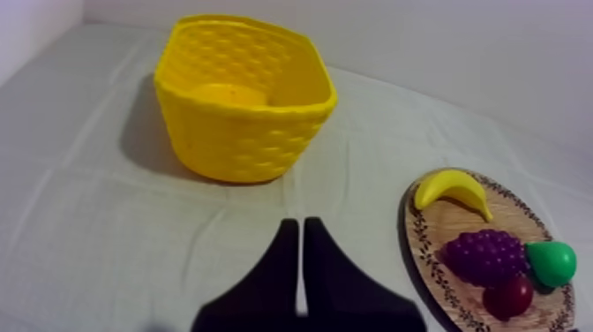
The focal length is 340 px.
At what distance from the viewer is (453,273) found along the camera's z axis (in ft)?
1.176

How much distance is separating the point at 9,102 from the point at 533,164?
1.038 metres

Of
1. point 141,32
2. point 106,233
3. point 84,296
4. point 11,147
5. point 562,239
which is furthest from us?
point 141,32

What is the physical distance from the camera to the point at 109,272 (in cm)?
26.6

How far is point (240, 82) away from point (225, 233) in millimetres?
268

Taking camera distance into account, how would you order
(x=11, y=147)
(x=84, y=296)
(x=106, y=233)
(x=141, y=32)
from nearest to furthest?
(x=84, y=296) < (x=106, y=233) < (x=11, y=147) < (x=141, y=32)

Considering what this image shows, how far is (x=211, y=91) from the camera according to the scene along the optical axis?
488 mm

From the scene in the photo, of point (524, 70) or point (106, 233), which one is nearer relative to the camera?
point (106, 233)

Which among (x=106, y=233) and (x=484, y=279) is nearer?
(x=106, y=233)

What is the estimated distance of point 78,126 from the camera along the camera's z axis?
0.390 meters

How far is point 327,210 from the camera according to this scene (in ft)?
1.304

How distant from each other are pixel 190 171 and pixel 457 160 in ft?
1.477

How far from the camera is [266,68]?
0.503m

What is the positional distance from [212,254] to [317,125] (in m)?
0.168

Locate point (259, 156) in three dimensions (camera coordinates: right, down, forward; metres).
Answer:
(-0.038, -0.012, 0.355)

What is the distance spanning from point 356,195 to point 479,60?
0.503 meters

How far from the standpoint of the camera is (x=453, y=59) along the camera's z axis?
673 mm

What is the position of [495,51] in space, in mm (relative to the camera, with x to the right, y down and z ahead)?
(457, -268, 653)

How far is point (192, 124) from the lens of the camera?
12.40 inches

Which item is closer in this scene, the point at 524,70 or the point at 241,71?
the point at 241,71

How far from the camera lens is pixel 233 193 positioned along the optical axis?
0.380 metres

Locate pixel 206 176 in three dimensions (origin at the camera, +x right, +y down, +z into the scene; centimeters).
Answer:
(-10.2, 0.8, 37.7)

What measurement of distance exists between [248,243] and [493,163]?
516mm
